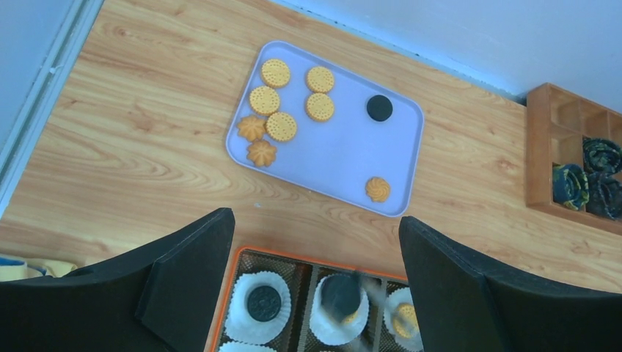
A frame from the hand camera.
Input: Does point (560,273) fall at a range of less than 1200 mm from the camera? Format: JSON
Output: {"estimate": true}
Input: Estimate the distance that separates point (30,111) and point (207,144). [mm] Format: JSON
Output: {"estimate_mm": 229}
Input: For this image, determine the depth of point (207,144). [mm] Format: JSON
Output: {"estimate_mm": 457}
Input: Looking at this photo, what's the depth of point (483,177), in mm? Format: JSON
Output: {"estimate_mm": 601}
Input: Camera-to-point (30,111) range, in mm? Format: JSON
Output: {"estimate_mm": 414}
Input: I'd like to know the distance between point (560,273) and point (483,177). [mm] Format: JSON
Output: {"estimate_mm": 246}
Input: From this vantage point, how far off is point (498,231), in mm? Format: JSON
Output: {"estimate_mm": 585}
